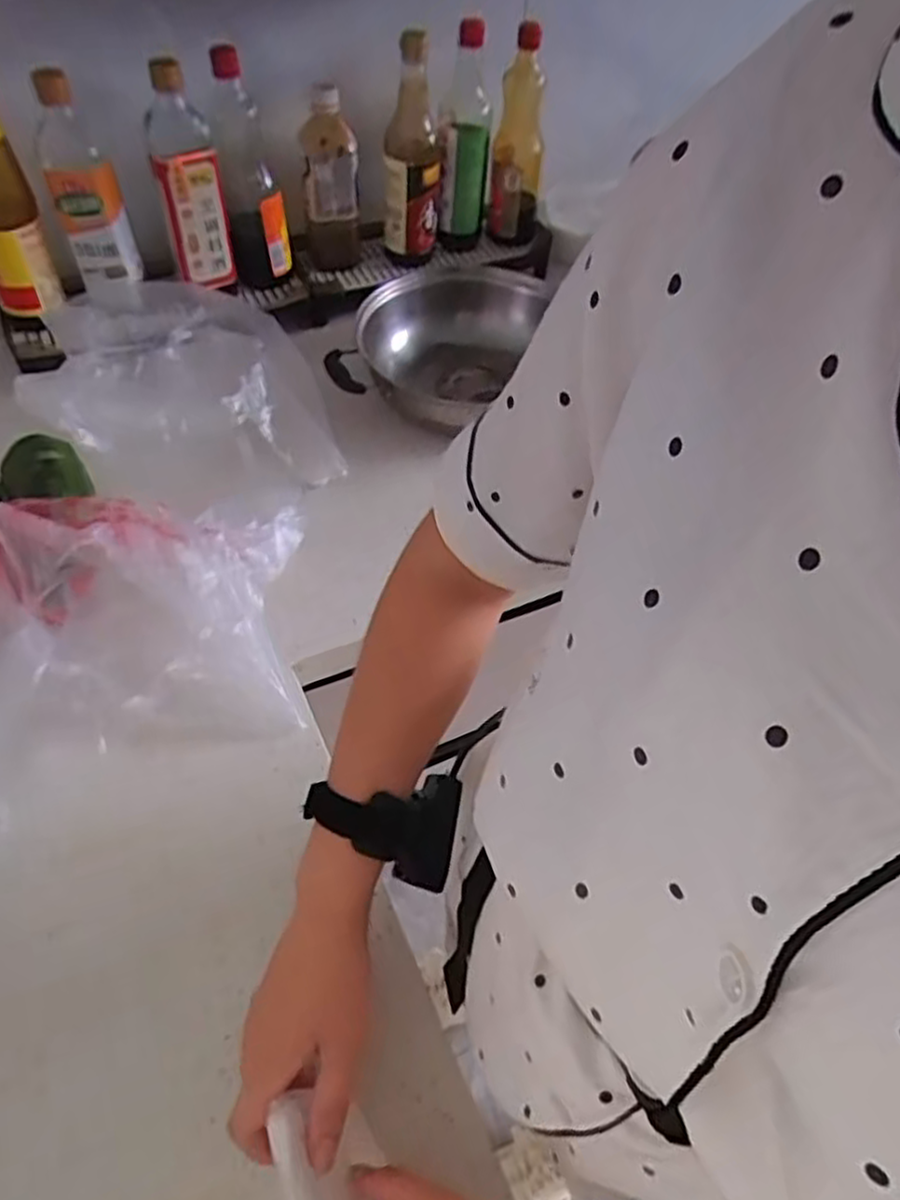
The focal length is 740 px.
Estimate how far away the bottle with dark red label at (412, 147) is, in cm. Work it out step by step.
Opposite edges: (411, 28), (411, 266)
Real span ~ 26.8 cm
Span in the image = 266 - 28 = 238 px
Depth = focal length * real span / span in the image = 740 * 26.8 / 238 = 83.3 cm
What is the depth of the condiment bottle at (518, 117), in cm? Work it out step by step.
Opposite edges: (525, 19), (511, 244)
Real span ~ 27.0 cm
Span in the image = sqrt((525 - 511)**2 + (244 - 19)**2) = 225 px
Depth = focal length * real span / span in the image = 740 * 27.0 / 225 = 88.8 cm
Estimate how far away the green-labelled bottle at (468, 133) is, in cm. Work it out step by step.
Opposite edges: (467, 17), (464, 250)
Real span ~ 27.0 cm
Span in the image = sqrt((467 - 464)**2 + (250 - 17)**2) = 233 px
Depth = focal length * real span / span in the image = 740 * 27.0 / 233 = 85.8 cm
